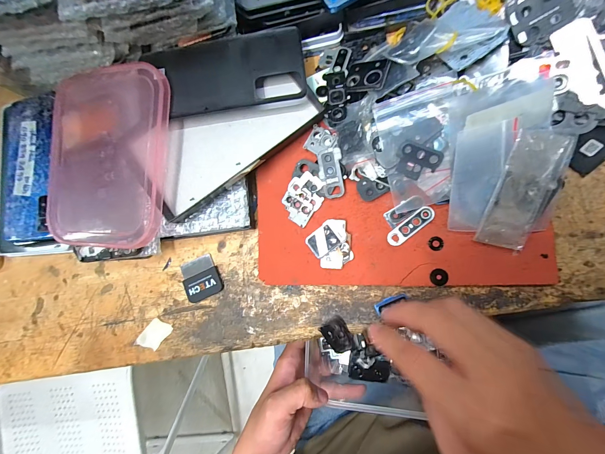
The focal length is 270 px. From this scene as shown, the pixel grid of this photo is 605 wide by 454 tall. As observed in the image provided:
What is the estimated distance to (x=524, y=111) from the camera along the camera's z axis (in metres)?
0.191

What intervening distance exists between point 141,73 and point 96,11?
0.059 m

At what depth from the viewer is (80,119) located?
257mm

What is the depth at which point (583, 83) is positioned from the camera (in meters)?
0.180

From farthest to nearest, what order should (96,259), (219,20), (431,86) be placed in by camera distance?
(96,259)
(219,20)
(431,86)

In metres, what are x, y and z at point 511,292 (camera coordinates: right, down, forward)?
(0.175, 0.055, 0.223)

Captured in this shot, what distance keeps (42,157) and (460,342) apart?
1.396 ft

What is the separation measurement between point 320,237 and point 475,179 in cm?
13.3

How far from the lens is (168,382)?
3.298 ft

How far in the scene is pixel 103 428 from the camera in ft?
1.898

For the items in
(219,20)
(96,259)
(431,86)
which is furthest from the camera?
(96,259)

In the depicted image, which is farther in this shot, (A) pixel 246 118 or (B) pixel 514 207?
(A) pixel 246 118

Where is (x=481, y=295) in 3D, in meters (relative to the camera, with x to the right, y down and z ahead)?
(0.153, 0.058, 0.227)

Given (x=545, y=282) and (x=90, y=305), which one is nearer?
(x=545, y=282)

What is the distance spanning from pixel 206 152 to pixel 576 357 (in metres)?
0.468

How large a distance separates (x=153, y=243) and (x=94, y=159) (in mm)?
92

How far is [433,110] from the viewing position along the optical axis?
20.1 cm

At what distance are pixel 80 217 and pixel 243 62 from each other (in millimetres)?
207

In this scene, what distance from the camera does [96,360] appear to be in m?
0.281

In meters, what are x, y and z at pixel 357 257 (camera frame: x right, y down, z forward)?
(0.050, 0.028, 0.242)

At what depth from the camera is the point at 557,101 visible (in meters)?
0.191

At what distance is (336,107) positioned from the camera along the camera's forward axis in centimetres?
23.7
